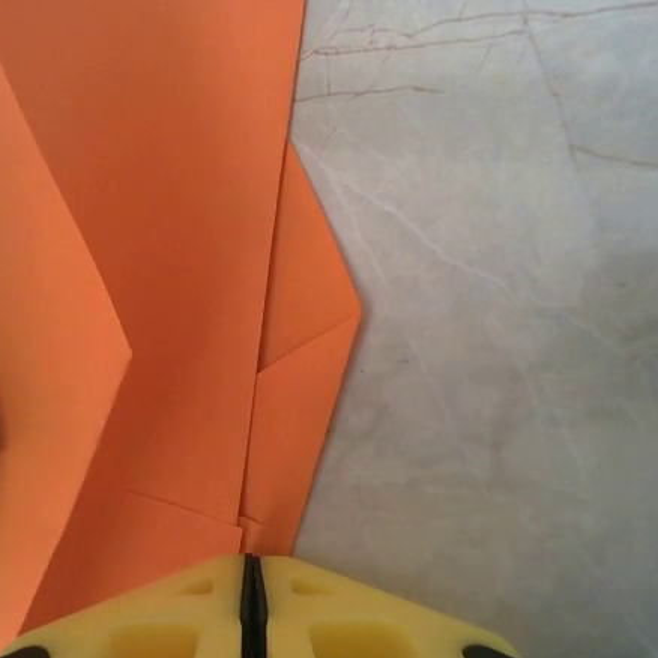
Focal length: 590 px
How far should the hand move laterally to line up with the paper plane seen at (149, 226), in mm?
left 14 millimetres

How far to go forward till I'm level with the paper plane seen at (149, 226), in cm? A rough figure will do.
1 centimetre

